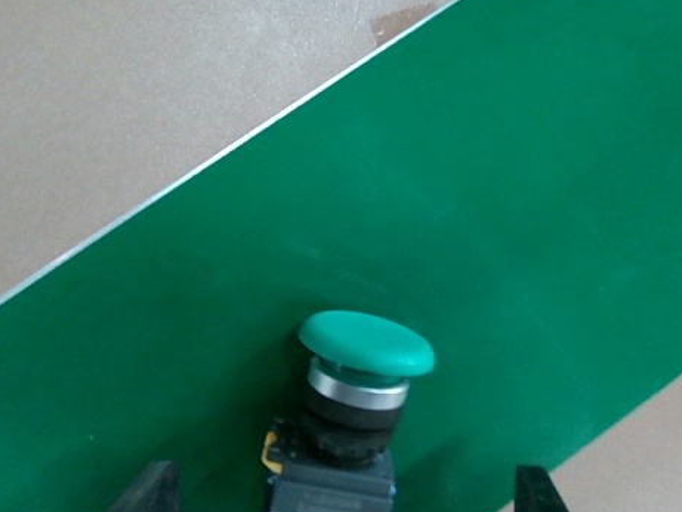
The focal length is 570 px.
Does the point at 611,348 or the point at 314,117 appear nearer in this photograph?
the point at 314,117

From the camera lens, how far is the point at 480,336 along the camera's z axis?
18.2cm

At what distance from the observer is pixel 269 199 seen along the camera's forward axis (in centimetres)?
16.9

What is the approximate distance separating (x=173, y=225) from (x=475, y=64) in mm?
100

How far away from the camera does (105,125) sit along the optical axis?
227mm

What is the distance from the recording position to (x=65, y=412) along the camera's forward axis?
0.170 meters

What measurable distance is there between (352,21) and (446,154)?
9.1 cm

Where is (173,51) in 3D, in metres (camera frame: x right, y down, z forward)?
(-0.063, -0.078, 0.226)

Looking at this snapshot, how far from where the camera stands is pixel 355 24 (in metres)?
0.232

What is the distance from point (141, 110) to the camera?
8.97 inches

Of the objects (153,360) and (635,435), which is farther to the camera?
(635,435)

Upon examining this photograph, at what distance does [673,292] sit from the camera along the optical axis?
0.615ft

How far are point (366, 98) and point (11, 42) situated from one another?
0.140 metres

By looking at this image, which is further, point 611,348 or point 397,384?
point 611,348

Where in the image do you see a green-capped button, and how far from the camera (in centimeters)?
(342,462), 16.1 centimeters

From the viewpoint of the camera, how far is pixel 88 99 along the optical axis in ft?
0.738

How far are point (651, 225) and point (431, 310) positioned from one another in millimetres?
80

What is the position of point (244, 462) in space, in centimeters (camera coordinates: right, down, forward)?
(-2.9, 6.4, 17.8)
